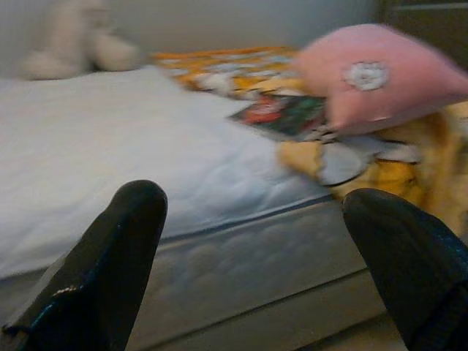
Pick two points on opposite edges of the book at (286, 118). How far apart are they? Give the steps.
True span ≈ 18.9 cm
Edges: (229, 118), (324, 118)
Span in pixels = 324 - 229 = 95 px
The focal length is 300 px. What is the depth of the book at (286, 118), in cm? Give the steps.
Depth = focal length * true span / span in pixels = 300 * 18.9 / 95 = 59.7 cm
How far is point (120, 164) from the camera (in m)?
0.483
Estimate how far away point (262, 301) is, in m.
0.558
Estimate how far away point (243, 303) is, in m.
0.540
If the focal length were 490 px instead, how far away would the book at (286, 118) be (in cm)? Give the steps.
Depth = focal length * true span / span in pixels = 490 * 18.9 / 95 = 97.5 cm
